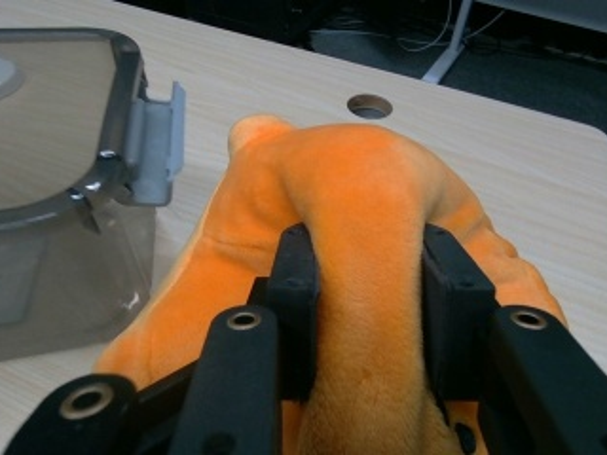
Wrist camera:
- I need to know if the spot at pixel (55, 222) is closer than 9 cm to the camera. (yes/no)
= No
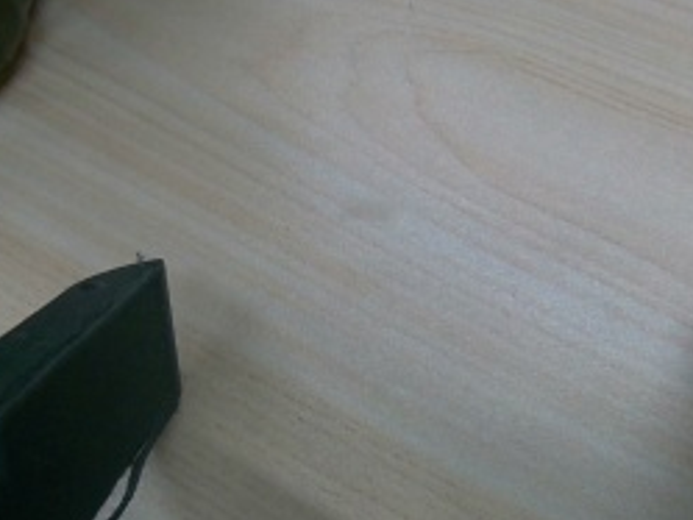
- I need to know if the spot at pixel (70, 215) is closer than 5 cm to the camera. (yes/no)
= No
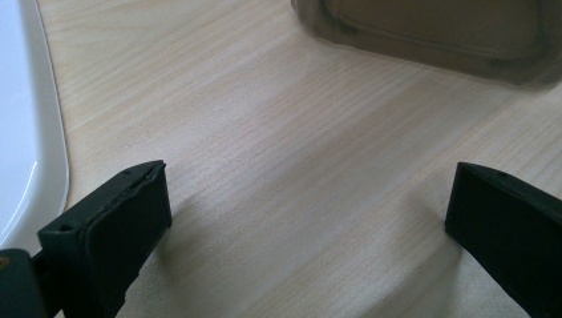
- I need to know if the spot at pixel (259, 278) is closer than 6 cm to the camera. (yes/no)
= No
